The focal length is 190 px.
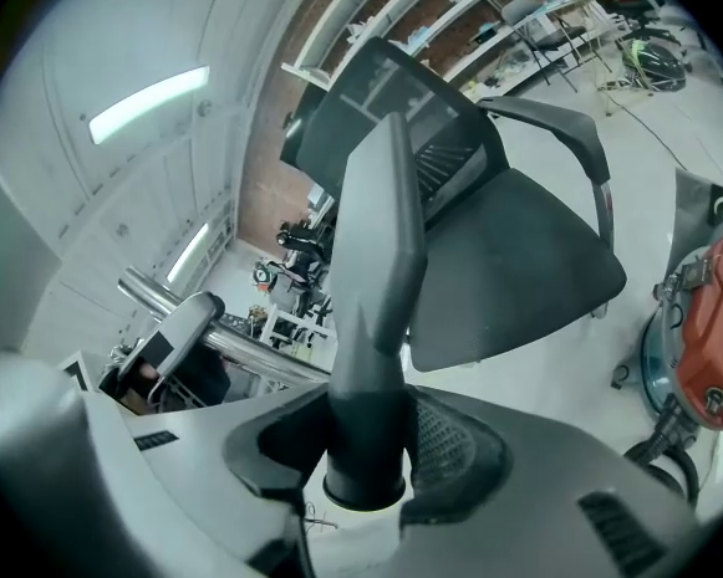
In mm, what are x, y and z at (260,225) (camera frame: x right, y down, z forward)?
(-2662, -1683, 4563)

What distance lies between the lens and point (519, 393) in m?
0.532

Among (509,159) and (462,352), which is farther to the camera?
(509,159)

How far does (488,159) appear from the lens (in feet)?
1.313

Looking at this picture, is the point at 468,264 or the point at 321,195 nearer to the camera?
the point at 468,264

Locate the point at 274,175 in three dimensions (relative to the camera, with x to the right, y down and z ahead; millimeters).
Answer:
(-1730, -2245, 3269)

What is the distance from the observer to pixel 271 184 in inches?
135.93

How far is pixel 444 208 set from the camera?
1.846 ft

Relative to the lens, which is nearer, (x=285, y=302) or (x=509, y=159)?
(x=509, y=159)

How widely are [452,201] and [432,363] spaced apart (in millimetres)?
492

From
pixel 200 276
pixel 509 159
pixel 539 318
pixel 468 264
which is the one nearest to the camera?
pixel 539 318

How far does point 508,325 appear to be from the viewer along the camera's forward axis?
310 millimetres

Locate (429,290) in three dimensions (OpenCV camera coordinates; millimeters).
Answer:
(197, 3, 525)

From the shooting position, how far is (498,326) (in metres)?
0.326

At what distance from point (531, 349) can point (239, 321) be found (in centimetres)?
208.6

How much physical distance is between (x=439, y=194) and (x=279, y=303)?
8.110 feet

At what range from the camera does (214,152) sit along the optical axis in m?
2.485

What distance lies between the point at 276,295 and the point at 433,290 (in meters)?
2.379

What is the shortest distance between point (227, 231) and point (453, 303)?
6208 millimetres

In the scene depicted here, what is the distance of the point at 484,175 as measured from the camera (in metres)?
0.448

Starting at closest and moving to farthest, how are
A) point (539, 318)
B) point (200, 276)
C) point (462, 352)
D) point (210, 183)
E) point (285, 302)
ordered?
point (539, 318) → point (462, 352) → point (285, 302) → point (210, 183) → point (200, 276)

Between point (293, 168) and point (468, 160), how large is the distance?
361.7cm

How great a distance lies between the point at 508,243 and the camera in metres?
0.359
